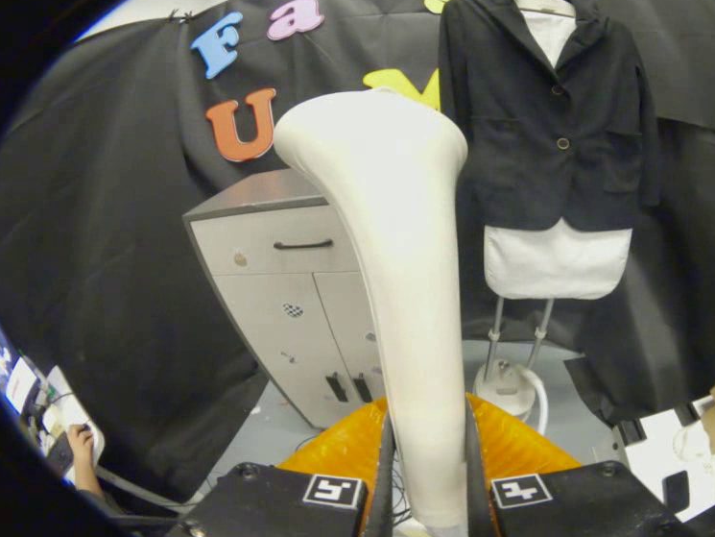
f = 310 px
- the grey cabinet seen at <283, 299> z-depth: 62 centimeters
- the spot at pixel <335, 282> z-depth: 58 centimeters
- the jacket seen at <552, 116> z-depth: 41 centimeters
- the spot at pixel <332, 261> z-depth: 55 centimeters
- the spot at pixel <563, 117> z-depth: 40 centimeters
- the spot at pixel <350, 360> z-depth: 72 centimeters
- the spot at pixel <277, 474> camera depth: 7 centimeters
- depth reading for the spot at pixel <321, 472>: 8 centimeters
